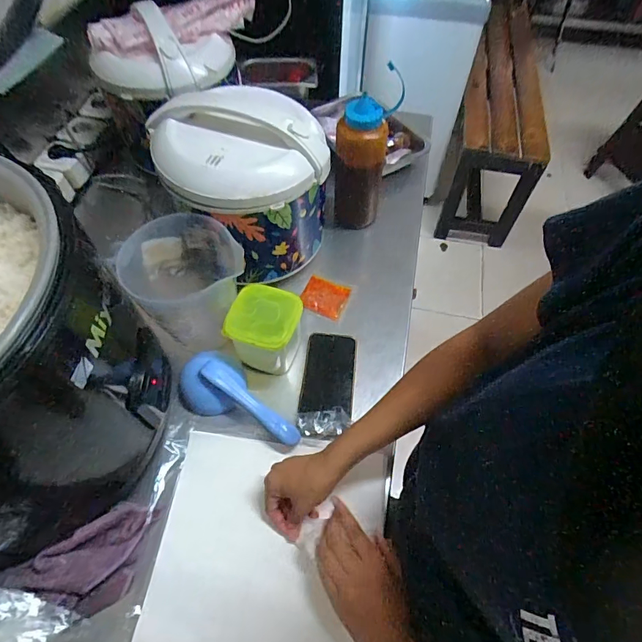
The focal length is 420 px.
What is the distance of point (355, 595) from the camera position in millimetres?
413

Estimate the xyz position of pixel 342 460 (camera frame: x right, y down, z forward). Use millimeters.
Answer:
(24, 161, 483)

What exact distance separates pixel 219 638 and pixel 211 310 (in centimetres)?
39.9

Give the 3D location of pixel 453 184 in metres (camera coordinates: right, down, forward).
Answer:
(0.524, -0.536, 1.646)

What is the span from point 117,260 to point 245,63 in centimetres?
63.4

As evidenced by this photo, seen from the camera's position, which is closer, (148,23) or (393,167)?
(148,23)

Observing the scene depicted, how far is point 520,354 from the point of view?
39.4 cm

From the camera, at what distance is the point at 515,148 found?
1.574 meters

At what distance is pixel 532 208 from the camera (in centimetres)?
167.5

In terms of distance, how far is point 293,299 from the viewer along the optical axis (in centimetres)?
58.9

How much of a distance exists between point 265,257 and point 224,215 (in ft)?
0.340

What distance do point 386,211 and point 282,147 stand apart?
1.073 feet

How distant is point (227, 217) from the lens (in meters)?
0.564

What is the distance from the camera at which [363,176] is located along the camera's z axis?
2.465ft

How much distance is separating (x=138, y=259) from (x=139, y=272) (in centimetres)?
2.0

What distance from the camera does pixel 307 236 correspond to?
2.210 feet

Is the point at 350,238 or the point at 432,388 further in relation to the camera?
the point at 350,238

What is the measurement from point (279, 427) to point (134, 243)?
318 millimetres

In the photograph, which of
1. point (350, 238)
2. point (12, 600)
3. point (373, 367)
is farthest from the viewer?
point (350, 238)

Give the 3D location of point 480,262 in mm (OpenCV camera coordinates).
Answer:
(680, -248, 1776)

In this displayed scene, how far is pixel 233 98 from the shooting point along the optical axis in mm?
583

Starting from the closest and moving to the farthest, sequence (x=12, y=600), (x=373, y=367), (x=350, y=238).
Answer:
1. (x=12, y=600)
2. (x=373, y=367)
3. (x=350, y=238)
